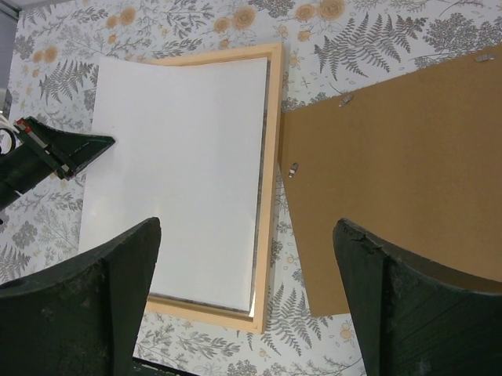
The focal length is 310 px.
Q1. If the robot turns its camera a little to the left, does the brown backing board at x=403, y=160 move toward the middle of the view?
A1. no

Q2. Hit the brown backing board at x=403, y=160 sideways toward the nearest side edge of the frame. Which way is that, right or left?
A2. right

